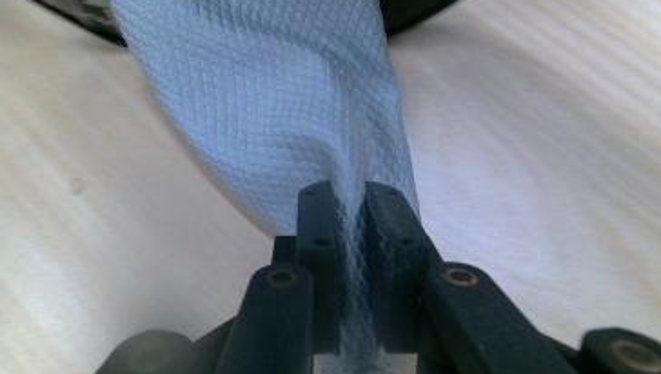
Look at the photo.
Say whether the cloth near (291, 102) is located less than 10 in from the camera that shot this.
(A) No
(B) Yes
B
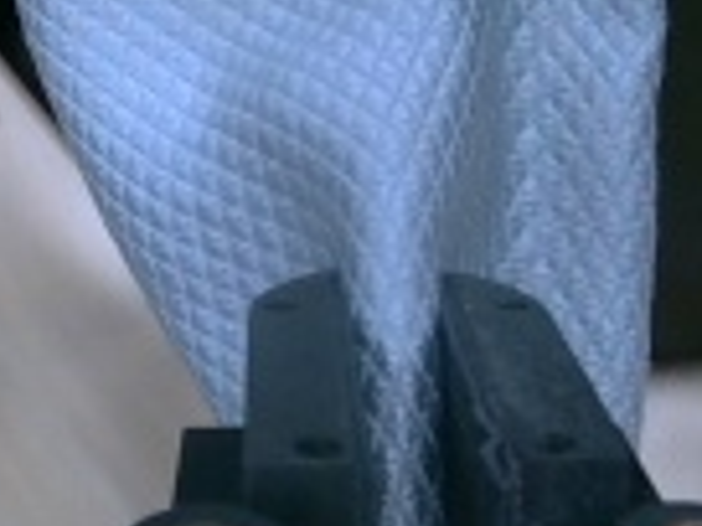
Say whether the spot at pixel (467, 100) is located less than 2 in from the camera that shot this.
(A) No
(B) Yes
A
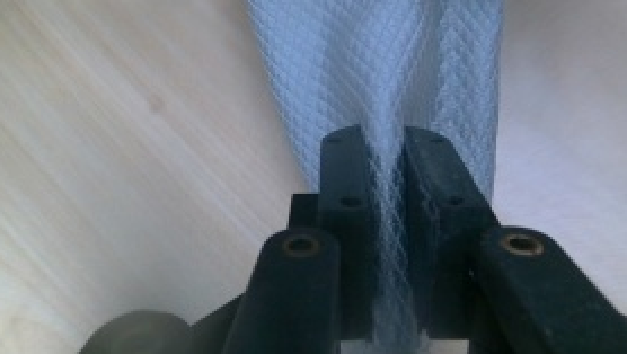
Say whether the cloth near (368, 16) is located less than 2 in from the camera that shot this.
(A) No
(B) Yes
A
